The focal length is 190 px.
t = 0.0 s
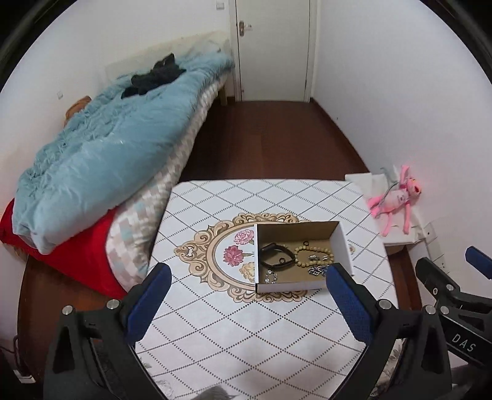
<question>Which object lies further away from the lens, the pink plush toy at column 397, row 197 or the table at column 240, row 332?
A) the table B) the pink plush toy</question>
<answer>B)</answer>
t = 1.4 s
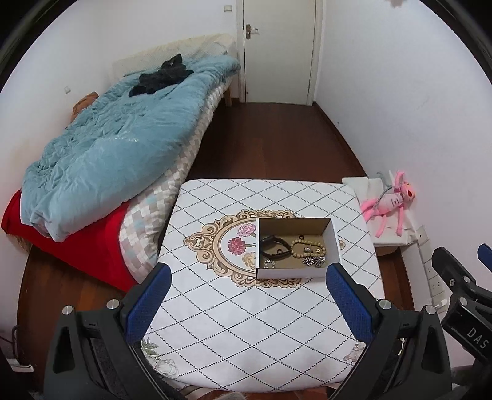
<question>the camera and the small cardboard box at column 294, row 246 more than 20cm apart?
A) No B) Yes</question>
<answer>B)</answer>
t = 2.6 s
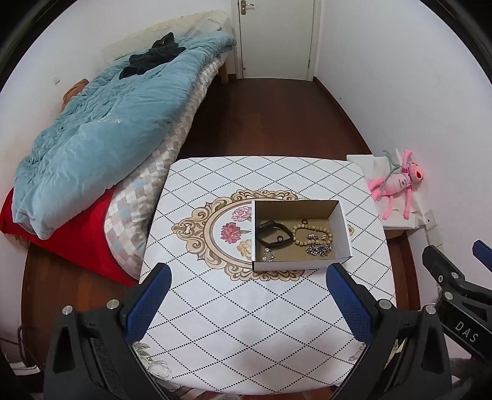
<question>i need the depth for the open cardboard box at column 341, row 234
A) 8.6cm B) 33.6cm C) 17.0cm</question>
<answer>B)</answer>
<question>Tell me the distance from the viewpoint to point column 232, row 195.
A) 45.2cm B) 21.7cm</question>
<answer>A)</answer>
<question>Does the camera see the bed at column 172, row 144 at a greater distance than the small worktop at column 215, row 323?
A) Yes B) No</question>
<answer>A)</answer>
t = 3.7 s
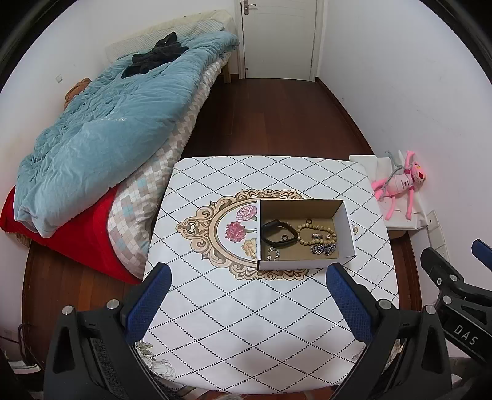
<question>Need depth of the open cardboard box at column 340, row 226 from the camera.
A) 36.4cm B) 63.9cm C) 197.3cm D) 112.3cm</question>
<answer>A)</answer>
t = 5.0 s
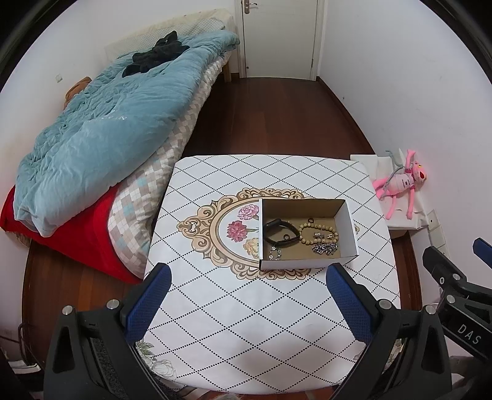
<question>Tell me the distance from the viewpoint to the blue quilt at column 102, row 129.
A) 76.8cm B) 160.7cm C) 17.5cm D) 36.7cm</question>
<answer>D)</answer>
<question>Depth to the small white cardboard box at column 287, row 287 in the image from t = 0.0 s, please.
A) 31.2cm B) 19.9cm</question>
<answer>A)</answer>
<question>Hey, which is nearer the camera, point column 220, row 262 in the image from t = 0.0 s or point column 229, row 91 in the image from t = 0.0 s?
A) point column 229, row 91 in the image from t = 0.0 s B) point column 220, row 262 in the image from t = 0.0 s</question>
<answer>B)</answer>
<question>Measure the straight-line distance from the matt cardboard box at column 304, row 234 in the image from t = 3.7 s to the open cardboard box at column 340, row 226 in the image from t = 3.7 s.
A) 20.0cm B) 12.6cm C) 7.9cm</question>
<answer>C)</answer>
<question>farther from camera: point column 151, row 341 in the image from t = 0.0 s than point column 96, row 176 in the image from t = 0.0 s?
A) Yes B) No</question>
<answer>B)</answer>
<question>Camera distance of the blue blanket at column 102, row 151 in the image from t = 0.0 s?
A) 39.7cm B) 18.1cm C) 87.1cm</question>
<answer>A)</answer>
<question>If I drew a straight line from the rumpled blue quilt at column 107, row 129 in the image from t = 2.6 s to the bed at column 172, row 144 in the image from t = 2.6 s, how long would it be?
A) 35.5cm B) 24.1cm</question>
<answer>B)</answer>
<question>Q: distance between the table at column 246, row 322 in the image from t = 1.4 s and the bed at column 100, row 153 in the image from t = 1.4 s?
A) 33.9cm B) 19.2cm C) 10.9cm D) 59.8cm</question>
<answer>D)</answer>
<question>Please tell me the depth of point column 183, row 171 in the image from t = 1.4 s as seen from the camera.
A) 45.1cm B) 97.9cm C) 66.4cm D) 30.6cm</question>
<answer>C)</answer>
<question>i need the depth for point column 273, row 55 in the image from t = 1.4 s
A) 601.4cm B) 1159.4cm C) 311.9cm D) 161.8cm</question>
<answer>D)</answer>
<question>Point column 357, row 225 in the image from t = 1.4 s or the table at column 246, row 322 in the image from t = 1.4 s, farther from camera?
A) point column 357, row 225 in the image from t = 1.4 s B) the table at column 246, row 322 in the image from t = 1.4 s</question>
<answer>A)</answer>
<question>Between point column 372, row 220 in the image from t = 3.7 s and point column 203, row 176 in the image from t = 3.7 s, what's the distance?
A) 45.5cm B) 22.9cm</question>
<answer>A)</answer>
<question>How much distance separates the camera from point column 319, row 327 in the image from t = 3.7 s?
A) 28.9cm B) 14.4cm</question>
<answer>A)</answer>
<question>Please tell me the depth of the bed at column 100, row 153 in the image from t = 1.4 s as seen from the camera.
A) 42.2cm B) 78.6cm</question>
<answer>A)</answer>
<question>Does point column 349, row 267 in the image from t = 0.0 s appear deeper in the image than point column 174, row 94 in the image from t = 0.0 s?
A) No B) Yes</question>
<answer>A)</answer>
